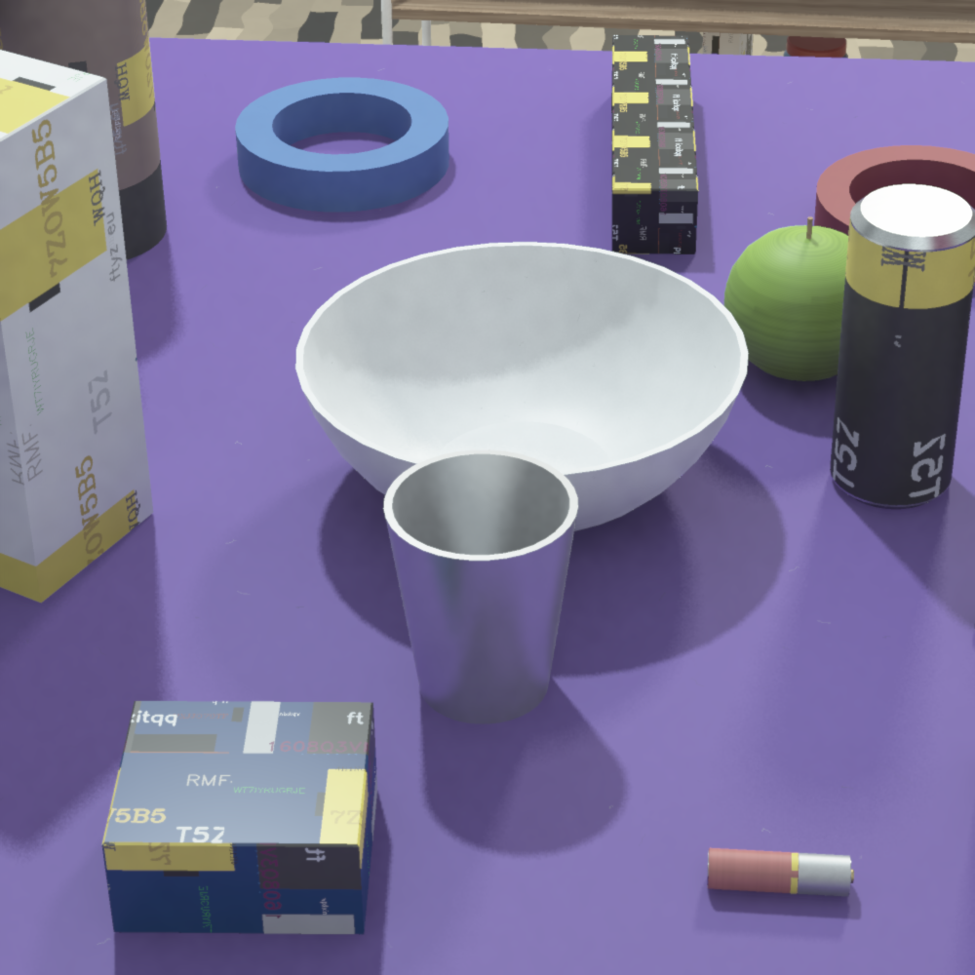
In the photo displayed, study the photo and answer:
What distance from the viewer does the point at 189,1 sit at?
3597mm

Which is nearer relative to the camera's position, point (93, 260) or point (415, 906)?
point (415, 906)

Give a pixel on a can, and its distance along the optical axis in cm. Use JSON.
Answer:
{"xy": [903, 345], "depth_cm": 101.1}

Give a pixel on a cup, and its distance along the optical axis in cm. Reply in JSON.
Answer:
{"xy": [482, 600], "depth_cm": 90.2}

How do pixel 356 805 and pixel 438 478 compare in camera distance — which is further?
pixel 438 478

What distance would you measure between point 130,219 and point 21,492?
296 mm

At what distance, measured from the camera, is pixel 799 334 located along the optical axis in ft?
3.639

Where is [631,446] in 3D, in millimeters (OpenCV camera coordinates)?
(64, -19, 1094)

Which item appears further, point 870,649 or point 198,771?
point 870,649

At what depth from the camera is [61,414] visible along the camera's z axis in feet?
3.241

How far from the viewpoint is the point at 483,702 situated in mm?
938

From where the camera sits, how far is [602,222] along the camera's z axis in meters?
1.282

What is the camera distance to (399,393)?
1.108m

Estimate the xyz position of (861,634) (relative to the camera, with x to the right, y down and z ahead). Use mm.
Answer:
(151, 59, 990)

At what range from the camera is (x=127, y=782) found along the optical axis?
33.72 inches

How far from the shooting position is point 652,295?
1111 mm

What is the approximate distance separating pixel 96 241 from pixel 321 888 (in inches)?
11.36

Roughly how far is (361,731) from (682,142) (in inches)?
19.68

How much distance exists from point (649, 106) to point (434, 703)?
0.472 m
